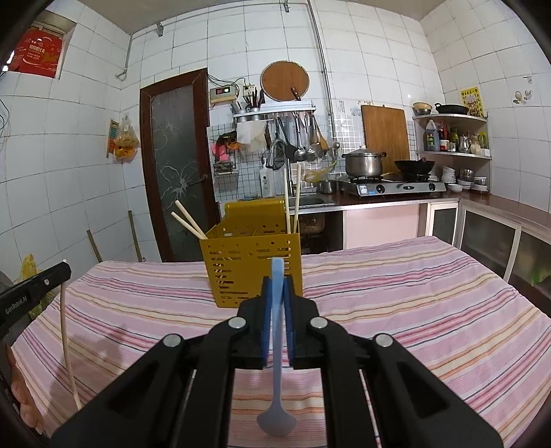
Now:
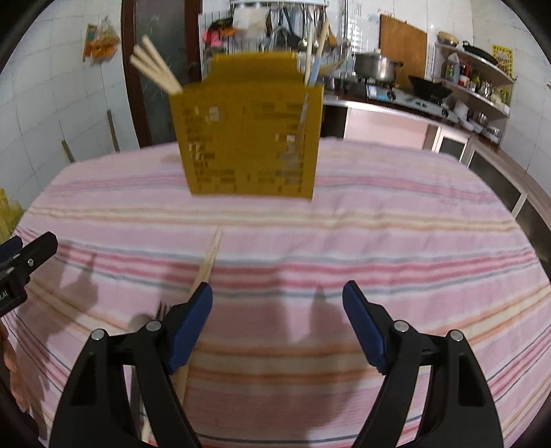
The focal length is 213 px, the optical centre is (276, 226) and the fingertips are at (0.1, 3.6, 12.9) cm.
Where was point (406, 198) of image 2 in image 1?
[377, 293]
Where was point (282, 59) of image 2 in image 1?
[273, 205]
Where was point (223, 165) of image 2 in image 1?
[239, 289]
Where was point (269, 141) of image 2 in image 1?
[269, 273]
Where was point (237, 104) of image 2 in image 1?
[245, 249]
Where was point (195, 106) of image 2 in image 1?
[218, 249]
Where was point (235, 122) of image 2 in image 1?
[245, 261]
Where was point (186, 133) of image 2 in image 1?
[212, 266]
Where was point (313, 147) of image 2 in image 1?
[298, 275]
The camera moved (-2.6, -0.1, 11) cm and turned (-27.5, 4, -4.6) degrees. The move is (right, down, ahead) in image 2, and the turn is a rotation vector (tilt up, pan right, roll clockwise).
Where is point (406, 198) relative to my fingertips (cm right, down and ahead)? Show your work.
In image 1: (377, 293)
Lens distortion: too large to triangulate
Depth ≈ 23.5 cm
Right of the camera ≈ 16.8 cm
Down from the camera ≈ -3.6 cm
Offset = (right, down, depth) − fingertips = (16.8, -3.6, 23.5) − (0.1, 3.6, 12.9) = (16.7, -7.2, 10.6) cm
Is that point where the fingertips would close? no
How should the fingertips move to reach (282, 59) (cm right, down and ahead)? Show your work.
In image 1: (273, 205)
Lens distortion: too large to triangulate
Depth ≈ 19.4 cm
Right of the camera ≈ 0.7 cm
Down from the camera ≈ -19.8 cm
Offset = (right, down, depth) − fingertips = (0.7, -19.8, 19.4) − (0.1, 3.6, 12.9) = (0.6, -23.4, 6.5) cm
Is that point where the fingertips would close? no
